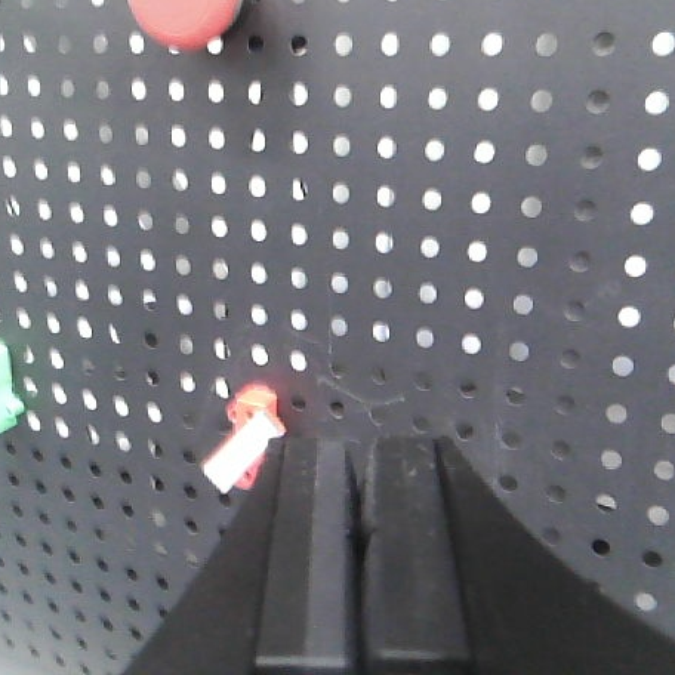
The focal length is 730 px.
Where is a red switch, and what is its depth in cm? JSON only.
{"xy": [185, 5], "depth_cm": 22.7}
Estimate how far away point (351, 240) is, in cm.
25.1
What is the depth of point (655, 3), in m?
0.204
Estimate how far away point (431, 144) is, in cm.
23.3
